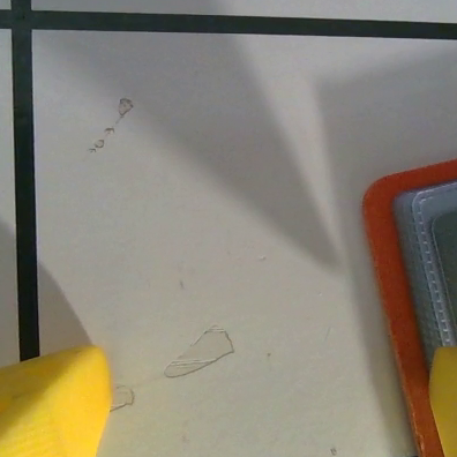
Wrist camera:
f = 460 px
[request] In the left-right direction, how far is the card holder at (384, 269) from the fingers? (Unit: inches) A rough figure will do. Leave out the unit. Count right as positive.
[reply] 1
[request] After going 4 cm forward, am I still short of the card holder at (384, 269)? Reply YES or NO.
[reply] NO
